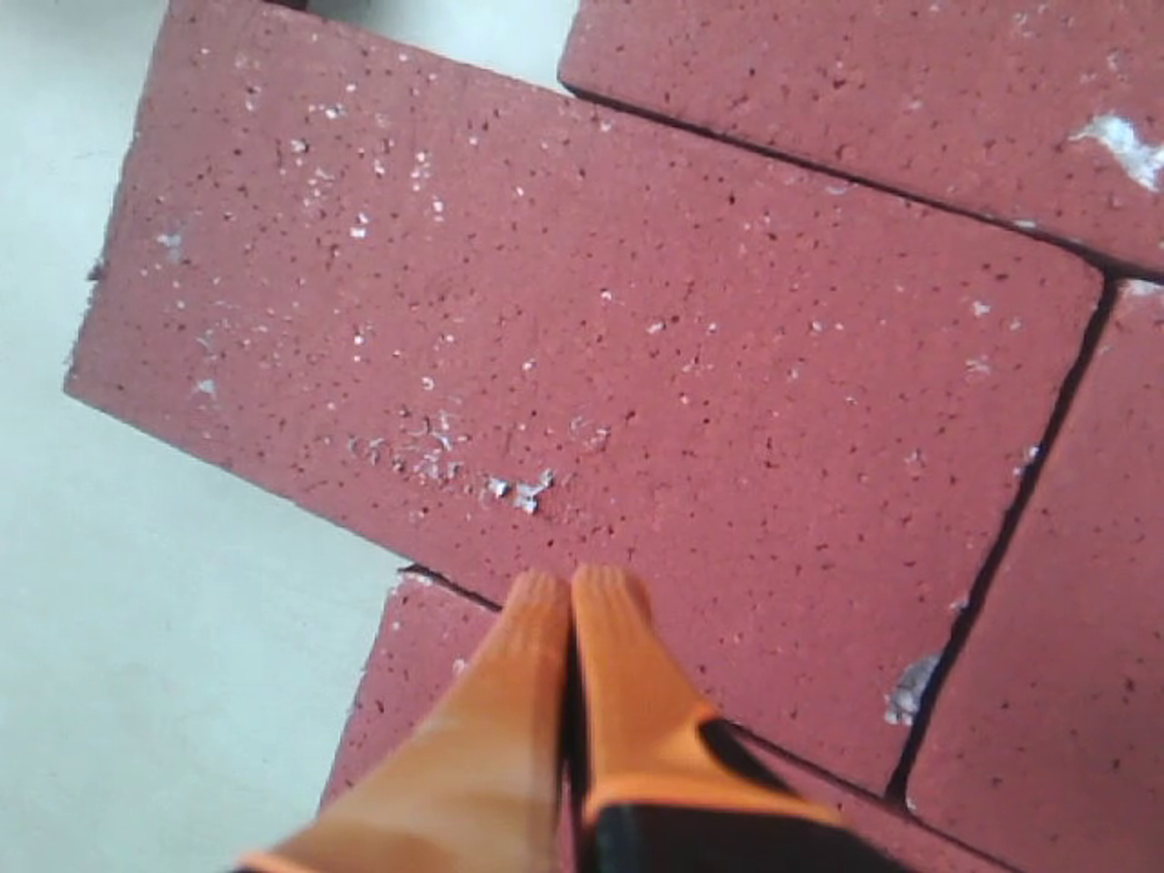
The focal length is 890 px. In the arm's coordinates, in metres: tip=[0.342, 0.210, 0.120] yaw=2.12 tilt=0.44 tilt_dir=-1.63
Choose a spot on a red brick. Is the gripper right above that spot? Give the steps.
Red brick: at (397, 282)
Spot straight below the gripper: (710, 505)
Offset right in the picture ~ -0.081 m
Offset up in the picture ~ 0.048 m
Picture right, in the arm's axes = (cos(yaw), sin(yaw)) = (cos(2.12), sin(2.12)) = (-0.522, 0.853)
Picture up, in the arm's axes = (-sin(yaw), cos(yaw)) = (-0.853, -0.522)
Move = offset right * picture right + offset up * picture up = -0.081 * (-0.522, 0.853) + 0.048 * (-0.853, -0.522) = (0.001, -0.094) m
Goal = tip + move = (0.342, 0.210) + (0.001, -0.094) = (0.343, 0.116) m
Distance to move = sqrt(0.001**2 + (-0.094)**2) = 0.094 m
Lined up (within 0.02 m)? 0.094 >= 0.02, so no
